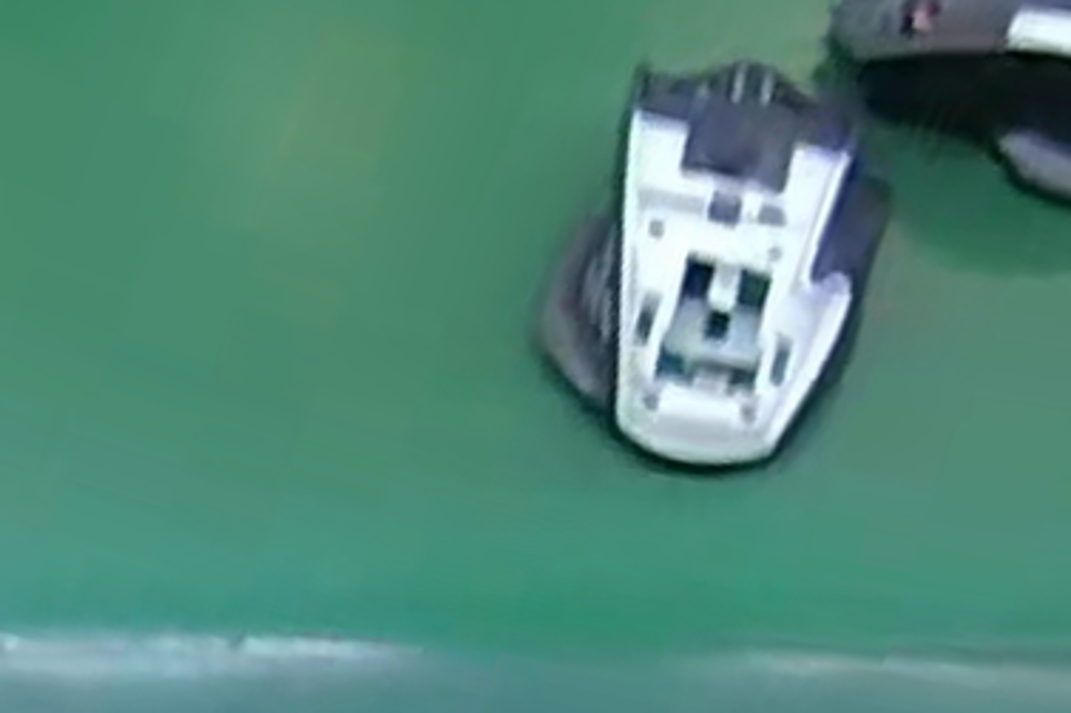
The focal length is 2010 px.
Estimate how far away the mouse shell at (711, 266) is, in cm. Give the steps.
Opposite edges: (796, 80), (641, 457)
True span ≈ 9.9 cm
Apparent span = sqrt((796 - 641)^2 + (457 - 80)^2) = 408 px
Depth = focal length * true span / apparent span = 2010 * 9.9 / 408 = 48.8 cm
